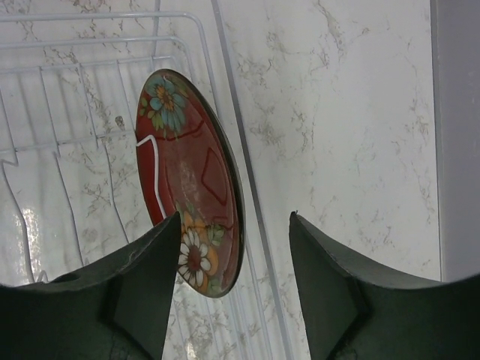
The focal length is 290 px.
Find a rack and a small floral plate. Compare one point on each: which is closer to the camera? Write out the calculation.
Rack: pixel (235, 340), depth ≈ 30.9 cm
Small floral plate: pixel (211, 245), depth ≈ 20.6 cm
Depths: 20.6 < 30.9
Closer to the camera: small floral plate
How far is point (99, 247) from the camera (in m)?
0.268
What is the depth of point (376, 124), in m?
0.370
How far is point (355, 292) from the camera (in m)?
0.065
